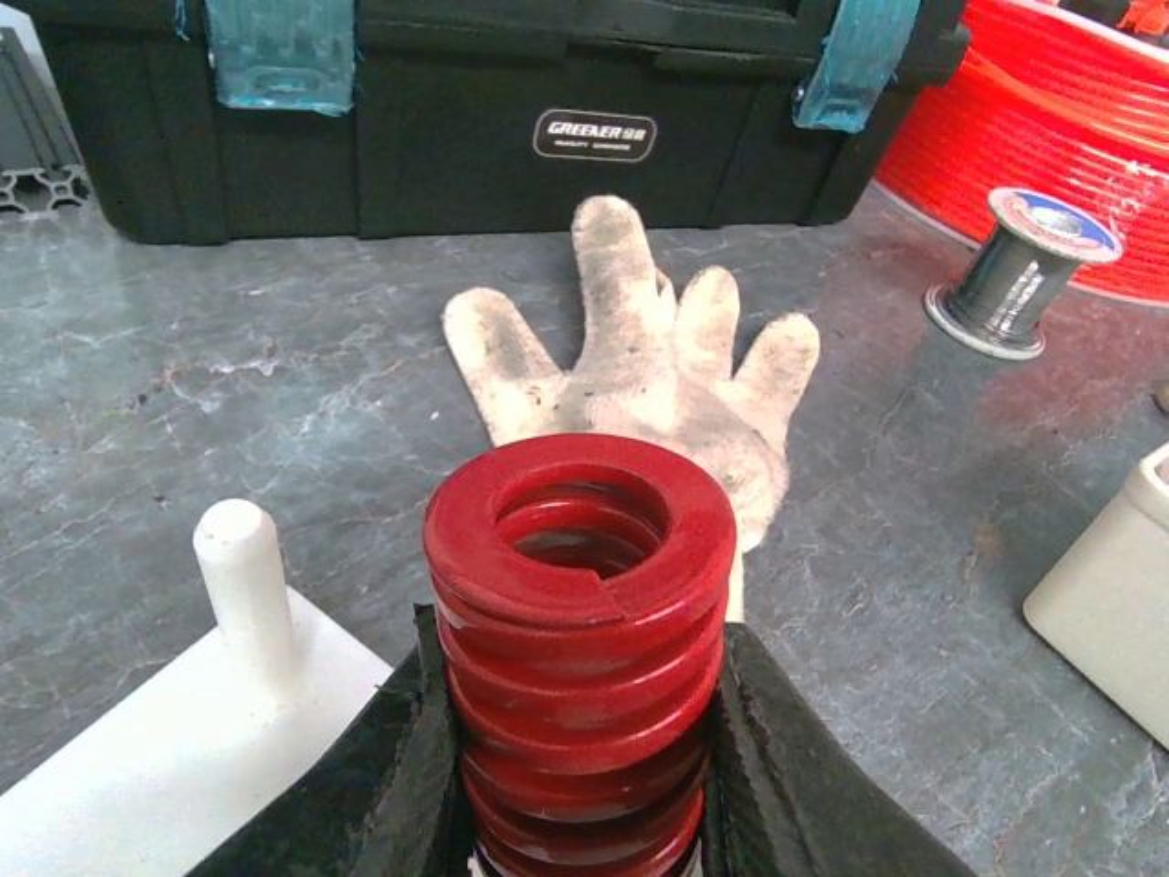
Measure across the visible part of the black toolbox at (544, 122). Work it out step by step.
Physical size ≈ 38.4 cm
Edge pixels: (72, 122), (903, 122)
Size in the image = 903 - 72 = 831 px
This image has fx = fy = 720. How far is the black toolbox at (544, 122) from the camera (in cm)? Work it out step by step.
Distance = focal length × physical size / size in the image = 720 × 38.4 / 831 = 33.3 cm
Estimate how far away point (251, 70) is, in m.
0.253
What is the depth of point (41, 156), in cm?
29.5
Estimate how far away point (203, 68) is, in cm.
25.0
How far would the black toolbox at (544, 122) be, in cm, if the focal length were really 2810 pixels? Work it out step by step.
Distance = focal length × physical size / size in the image = 2810 × 38.4 / 831 = 129.8 cm
